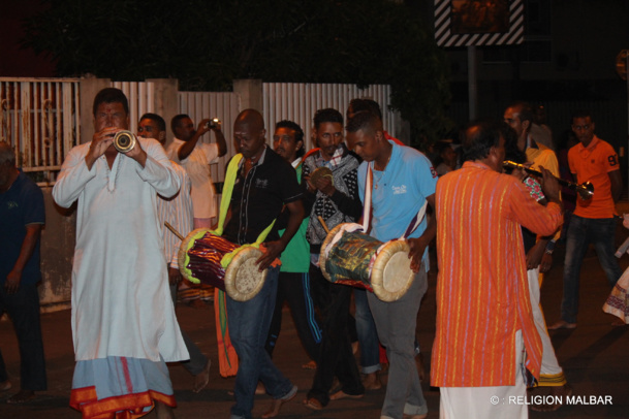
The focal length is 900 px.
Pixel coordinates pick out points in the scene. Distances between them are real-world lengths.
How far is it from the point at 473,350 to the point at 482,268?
452 millimetres

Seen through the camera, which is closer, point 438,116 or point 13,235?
point 13,235

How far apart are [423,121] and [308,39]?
278 centimetres

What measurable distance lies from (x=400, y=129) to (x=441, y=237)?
11.7m

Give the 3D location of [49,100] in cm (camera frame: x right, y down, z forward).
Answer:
(-315, -129, 1066)

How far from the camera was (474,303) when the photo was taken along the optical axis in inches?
193

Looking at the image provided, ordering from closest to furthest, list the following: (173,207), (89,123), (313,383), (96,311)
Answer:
1. (96,311)
2. (313,383)
3. (173,207)
4. (89,123)

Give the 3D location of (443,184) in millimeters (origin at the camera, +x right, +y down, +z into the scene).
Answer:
(720, -141, 5016)

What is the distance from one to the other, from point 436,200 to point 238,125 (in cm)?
184

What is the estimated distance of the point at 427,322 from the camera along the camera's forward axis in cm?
988

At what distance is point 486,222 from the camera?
4828 millimetres

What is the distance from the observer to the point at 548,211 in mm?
4961

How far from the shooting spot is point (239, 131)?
6.32 m

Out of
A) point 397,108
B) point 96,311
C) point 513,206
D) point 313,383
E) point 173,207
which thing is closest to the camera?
point 513,206

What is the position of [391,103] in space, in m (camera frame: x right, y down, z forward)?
(1.41, -1.93, 16.41)

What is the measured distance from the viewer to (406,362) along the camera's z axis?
5918 millimetres

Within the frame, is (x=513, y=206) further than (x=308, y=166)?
No

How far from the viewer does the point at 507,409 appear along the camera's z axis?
16.0 feet

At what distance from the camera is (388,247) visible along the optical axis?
5.47 m

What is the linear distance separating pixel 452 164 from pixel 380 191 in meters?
8.13

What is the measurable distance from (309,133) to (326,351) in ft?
26.6

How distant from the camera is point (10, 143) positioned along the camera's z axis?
408 inches
